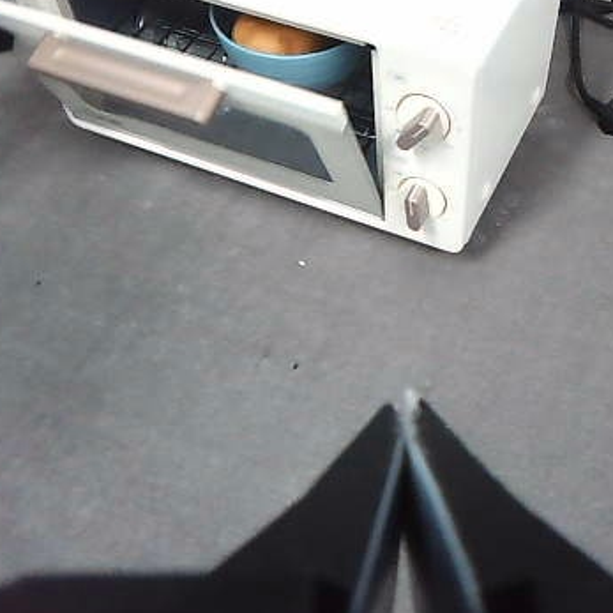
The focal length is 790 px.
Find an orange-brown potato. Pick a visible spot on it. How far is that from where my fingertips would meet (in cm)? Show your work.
Where the fingertips would meet: pixel (410, 421), depth: about 13.4 cm
Orange-brown potato: pixel (265, 36), depth: about 53.7 cm
Forward = object depth - fingertip depth = 53.7 - 13.4 = 40.3 cm
Right of the fingertips: about -9.8 cm
Down from the fingertips: about -18.2 cm
Straight-line distance = sqrt(forward^2 + right^2 + down^2) = sqrt(40.3^2 + (-9.8)^2 + (-18.2)^2) = 45.3 cm
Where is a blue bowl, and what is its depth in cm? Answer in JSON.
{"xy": [317, 71], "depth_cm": 53.4}
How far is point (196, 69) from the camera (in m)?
0.509
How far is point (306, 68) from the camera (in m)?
0.529
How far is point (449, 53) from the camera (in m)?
0.465
